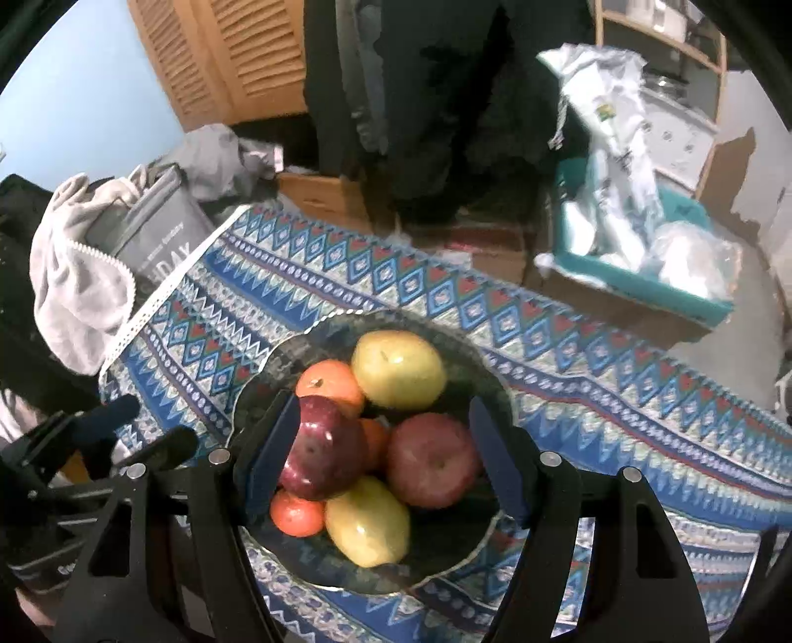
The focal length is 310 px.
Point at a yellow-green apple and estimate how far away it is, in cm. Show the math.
Pixel: (399, 369)
Edge pixels: (351, 370), (446, 370)
Size in the image = 446 - 351 = 95 px
Physical size: about 7.5 cm
Distance from the camera = focal length * physical size / size in the image = 310 * 7.5 / 95 = 24.5 cm
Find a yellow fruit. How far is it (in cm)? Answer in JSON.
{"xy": [369, 527], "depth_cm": 17.1}
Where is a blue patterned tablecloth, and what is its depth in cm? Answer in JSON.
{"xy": [619, 396], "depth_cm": 20.8}
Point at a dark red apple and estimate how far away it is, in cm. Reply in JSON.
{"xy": [322, 455], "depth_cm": 16.8}
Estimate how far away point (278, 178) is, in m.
0.828
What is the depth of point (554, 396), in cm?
23.5
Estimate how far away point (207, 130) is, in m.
0.616
